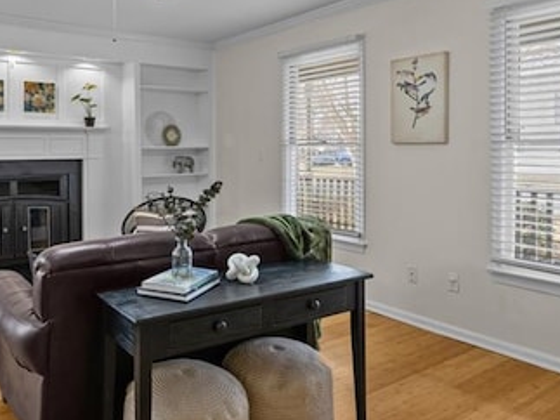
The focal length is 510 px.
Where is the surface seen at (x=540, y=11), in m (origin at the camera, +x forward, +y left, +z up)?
(3.28, -1.53, 1.21)

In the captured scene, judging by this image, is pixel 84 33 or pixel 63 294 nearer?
pixel 63 294

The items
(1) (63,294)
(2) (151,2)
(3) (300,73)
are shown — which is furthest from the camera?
(3) (300,73)

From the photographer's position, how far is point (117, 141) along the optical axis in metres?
5.27

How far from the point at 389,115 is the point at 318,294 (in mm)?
2326

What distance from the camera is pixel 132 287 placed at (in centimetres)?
206

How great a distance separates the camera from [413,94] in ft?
12.9

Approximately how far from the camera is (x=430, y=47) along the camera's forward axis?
12.5 ft

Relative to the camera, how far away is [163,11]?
4.27 metres

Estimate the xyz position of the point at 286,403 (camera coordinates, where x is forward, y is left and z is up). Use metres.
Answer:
(2.14, -0.01, -0.75)

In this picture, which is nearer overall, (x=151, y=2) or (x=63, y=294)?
(x=63, y=294)

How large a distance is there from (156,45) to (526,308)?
13.4 ft

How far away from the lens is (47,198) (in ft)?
15.8

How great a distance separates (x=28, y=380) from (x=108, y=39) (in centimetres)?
386

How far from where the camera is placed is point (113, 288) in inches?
79.3

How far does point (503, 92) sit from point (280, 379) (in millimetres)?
2409

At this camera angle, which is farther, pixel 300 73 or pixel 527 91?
pixel 300 73

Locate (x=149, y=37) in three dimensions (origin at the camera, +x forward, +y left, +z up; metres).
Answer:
(5.17, 1.40, 1.85)

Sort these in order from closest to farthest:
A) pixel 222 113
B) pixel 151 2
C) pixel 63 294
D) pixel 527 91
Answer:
pixel 63 294, pixel 527 91, pixel 151 2, pixel 222 113

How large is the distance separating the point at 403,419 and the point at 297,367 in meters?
0.83

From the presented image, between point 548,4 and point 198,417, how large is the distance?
119 inches

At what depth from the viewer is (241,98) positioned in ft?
18.0

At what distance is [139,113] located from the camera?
17.0ft
